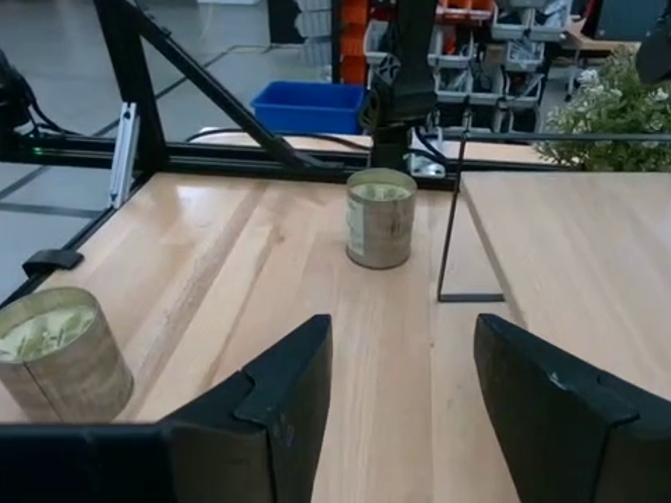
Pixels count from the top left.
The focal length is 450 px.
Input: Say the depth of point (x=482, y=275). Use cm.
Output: Estimated at 49.9 cm.
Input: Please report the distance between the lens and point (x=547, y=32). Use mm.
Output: I'd estimate 1848 mm.
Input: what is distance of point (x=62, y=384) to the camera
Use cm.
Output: It's roughly 32.4 cm from the lens.
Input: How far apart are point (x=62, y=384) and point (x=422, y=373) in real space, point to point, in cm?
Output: Roughly 27.8 cm.
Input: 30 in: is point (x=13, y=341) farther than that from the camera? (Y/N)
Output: N
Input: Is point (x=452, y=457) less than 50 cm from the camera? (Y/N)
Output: Y
